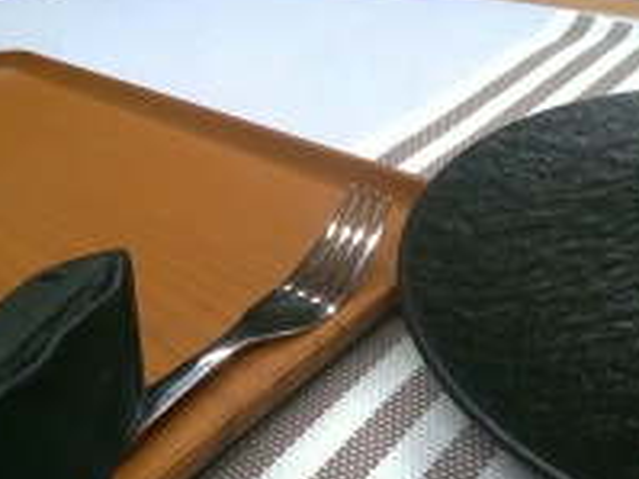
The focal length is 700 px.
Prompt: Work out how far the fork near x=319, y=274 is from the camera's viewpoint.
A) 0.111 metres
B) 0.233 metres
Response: B)

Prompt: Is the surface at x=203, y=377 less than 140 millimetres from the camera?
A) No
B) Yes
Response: A)

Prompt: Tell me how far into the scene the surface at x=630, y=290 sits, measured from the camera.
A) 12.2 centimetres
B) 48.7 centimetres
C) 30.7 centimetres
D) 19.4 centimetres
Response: D)

